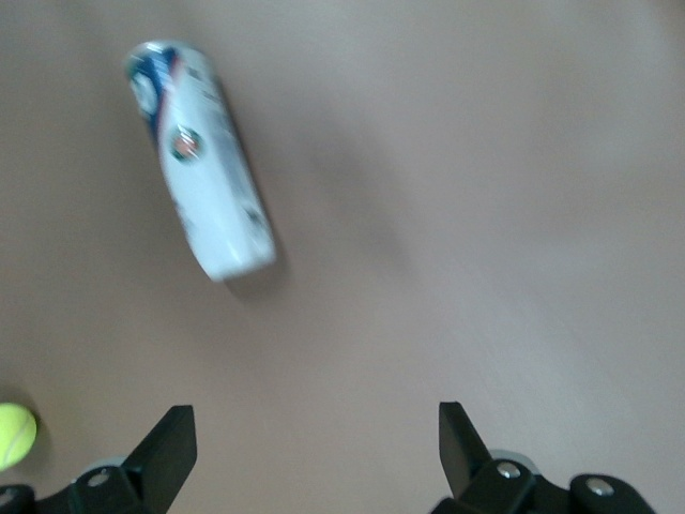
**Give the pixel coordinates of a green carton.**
no green carton visible

**Does this frame include the can?**
yes

